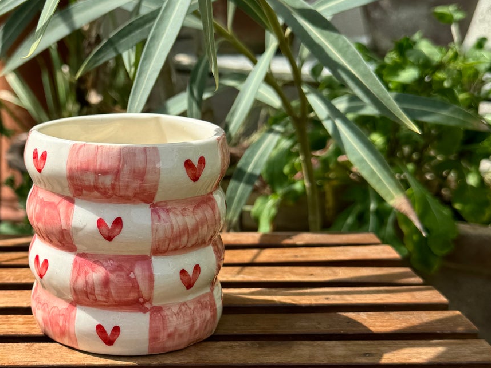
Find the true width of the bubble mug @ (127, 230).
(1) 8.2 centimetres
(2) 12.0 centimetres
1
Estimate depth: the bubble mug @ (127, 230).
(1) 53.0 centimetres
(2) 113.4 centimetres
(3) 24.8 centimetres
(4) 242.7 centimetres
1
